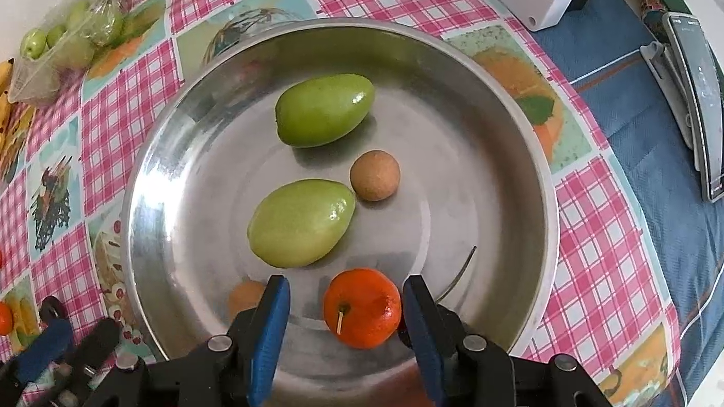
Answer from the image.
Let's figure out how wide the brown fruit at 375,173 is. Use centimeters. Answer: 2.4 cm.
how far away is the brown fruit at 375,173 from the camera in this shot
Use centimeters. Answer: 14.9 cm.
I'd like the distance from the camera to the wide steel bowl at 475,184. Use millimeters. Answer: 158 mm.
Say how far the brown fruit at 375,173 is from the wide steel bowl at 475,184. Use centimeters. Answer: 5.6 cm.
